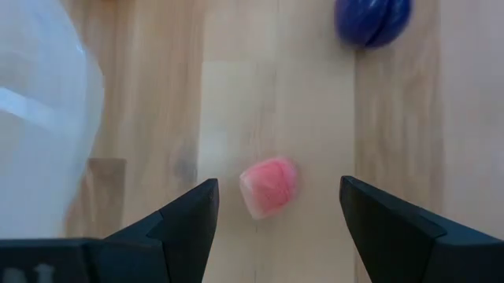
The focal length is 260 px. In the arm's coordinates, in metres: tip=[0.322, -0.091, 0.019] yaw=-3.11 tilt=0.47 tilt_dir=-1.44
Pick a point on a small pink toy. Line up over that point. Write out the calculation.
Small pink toy: at (268, 180)
Where the gripper would land: (276, 186)
Error right in the image ≈ -0.004 m
Error up in the image ≈ 0.002 m
Image right, in the arm's axes = (cos(yaw), sin(yaw)) = (cos(-3.11), sin(-3.11)) = (-1.000, -0.032)
Image up, in the arm's axes = (-sin(yaw), cos(yaw)) = (0.032, -1.000)
Move = error right × image right + error up × image up = -0.004 × (-1.000, -0.032) + 0.002 × (0.032, -1.000) = (0.004, -0.002) m
Goal = tip + move = (0.322, -0.091) + (0.004, -0.002) = (0.326, -0.093) m
Distance to move = √(0.004² + (-0.002)²) = 0.004 m
Lined up before the move (within 0.02 m)? 0.004 < 0.02, so yes
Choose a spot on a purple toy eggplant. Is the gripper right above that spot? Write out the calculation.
Purple toy eggplant: at (372, 20)
Where the gripper would land: (276, 186)
Error right in the image ≈ 0.044 m
Error up in the image ≈ 0.076 m
Image right, in the arm's axes = (cos(yaw), sin(yaw)) = (cos(-3.11), sin(-3.11)) = (-1.000, -0.032)
Image up, in the arm's axes = (-sin(yaw), cos(yaw)) = (0.032, -1.000)
Move = error right × image right + error up × image up = 0.044 × (-1.000, -0.032) + 0.076 × (0.032, -1.000) = (-0.042, -0.077) m
Goal = tip + move = (0.322, -0.091) + (-0.042, -0.077) = (0.280, -0.168) m
Distance to move = √((-0.042)² + (-0.077)²) = 0.088 m
Lined up (within 0.02 m)? 0.088 ≥ 0.02, so no
